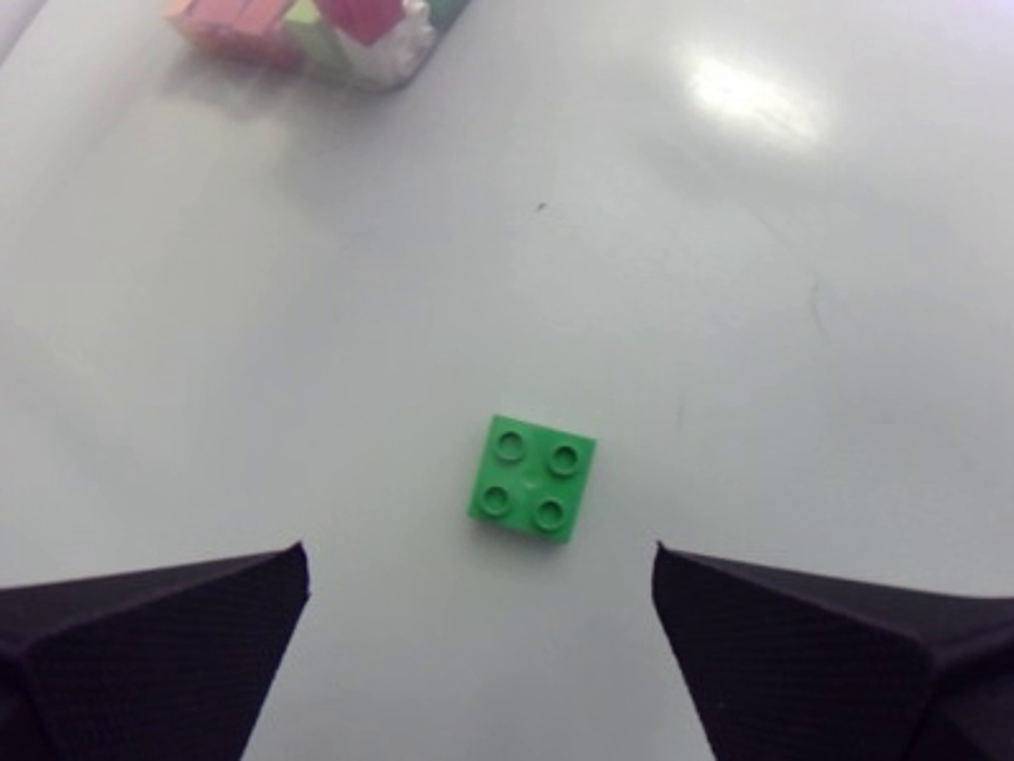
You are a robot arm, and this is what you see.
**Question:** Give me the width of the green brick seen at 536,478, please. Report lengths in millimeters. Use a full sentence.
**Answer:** A grasp on the green brick seen at 536,478 requires a jaw opening of about 30 millimeters.

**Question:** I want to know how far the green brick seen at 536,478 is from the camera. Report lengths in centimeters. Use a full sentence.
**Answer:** The range from the camera to the green brick seen at 536,478 is 16.5 centimeters.

